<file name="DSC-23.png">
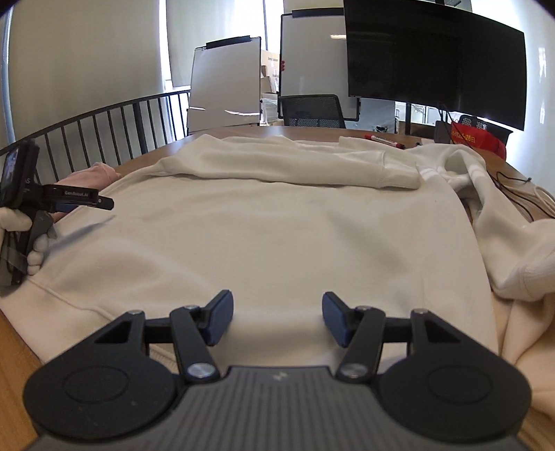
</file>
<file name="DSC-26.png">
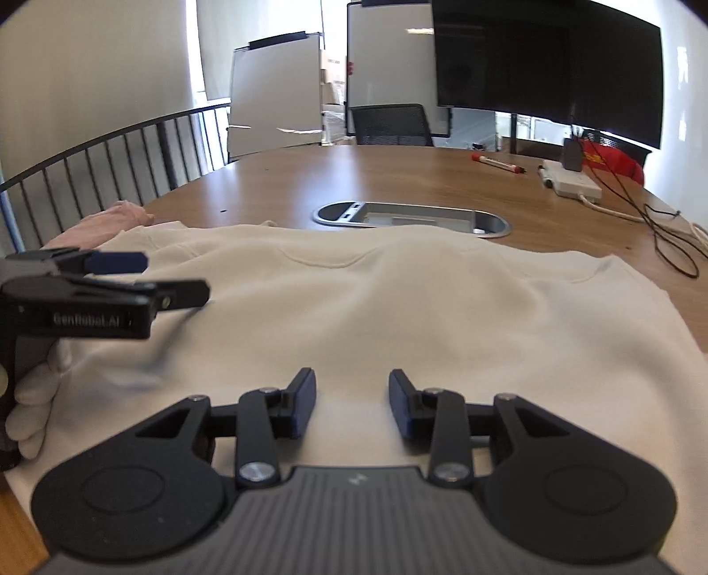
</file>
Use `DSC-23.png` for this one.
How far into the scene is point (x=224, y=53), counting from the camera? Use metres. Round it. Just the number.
1.6

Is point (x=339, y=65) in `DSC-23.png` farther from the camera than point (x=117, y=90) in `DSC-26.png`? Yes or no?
Yes.

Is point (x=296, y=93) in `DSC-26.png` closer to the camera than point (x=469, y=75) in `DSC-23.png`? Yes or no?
No.

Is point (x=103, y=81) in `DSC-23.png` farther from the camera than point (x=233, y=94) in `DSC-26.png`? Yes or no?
No.

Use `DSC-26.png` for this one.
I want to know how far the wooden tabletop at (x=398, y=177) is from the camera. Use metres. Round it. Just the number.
0.6

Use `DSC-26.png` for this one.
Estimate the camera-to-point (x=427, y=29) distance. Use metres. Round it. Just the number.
1.2

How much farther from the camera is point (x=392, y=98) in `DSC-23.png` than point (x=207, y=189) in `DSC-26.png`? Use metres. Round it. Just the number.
0.6

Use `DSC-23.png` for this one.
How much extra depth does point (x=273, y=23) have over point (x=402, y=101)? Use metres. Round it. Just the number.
1.3

